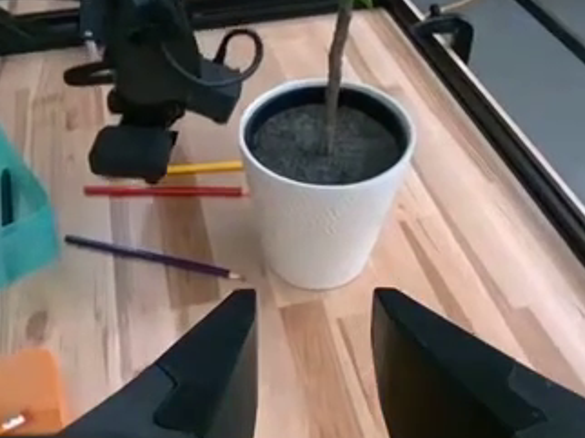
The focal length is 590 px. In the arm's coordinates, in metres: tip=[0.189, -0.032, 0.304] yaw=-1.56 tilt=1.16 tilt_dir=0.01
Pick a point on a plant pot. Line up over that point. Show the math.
Plant pot: pixel (320, 220)
Where the gripper would land: below the image
Offset right in the image ~ 0.028 m
Offset up in the image ~ 0.236 m
Image right, in the arm's axes = (cos(yaw), sin(yaw)) = (cos(-1.56), sin(-1.56)) = (0.011, -1.000)
Image up, in the arm's axes = (-sin(yaw), cos(yaw)) = (1.000, 0.011)
Move = offset right * image right + offset up * image up = 0.028 * (0.011, -1.000) + 0.236 * (1.000, 0.011) = (0.236, -0.025) m
Goal = tip + move = (0.189, -0.032) + (0.236, -0.025) = (0.425, -0.057) m
Distance to move = sqrt(0.236**2 + (-0.025)**2) = 0.237 m
Lined up to begin with (within 0.02 m)? 0.237 >= 0.02, so no
